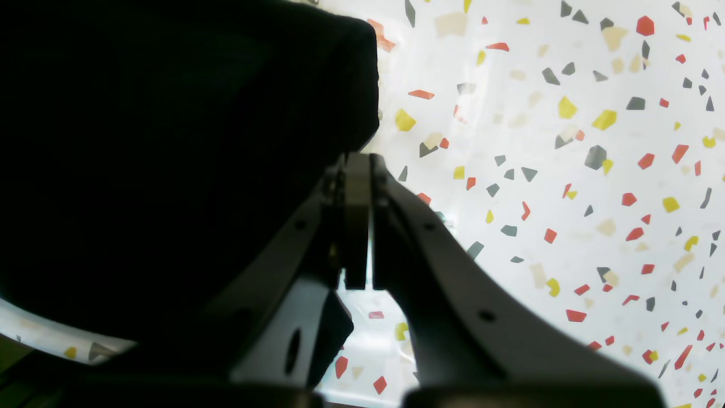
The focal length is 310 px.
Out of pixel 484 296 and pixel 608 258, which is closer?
pixel 484 296

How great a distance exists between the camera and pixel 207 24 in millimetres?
166

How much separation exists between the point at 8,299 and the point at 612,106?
37.3 cm

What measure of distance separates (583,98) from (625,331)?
6.28 inches

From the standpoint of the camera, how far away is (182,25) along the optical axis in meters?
0.166

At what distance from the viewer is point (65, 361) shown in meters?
0.178

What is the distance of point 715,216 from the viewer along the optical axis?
0.663ft

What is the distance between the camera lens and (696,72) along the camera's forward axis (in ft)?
0.611

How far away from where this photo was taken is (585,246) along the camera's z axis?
19.9 centimetres

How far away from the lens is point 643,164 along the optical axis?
7.61 inches

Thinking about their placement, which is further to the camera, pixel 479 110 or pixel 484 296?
pixel 479 110

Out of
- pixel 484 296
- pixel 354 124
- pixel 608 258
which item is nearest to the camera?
pixel 484 296

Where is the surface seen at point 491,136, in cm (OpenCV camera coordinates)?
(7.7, -4.1, 18.7)

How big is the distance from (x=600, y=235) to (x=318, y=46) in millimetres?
208

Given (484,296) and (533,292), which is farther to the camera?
(533,292)

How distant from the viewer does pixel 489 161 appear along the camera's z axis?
18.9cm

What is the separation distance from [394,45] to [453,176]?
8.3cm

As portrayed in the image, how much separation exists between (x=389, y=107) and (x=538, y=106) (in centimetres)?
8.9

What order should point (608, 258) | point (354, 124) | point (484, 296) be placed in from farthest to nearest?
point (608, 258)
point (354, 124)
point (484, 296)

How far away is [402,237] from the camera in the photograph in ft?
0.275

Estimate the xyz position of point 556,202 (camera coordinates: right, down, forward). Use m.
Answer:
(0.121, -0.001, 0.194)

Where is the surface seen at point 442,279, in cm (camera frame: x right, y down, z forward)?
(1.7, 1.6, 6.6)

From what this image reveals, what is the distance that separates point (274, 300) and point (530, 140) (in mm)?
183
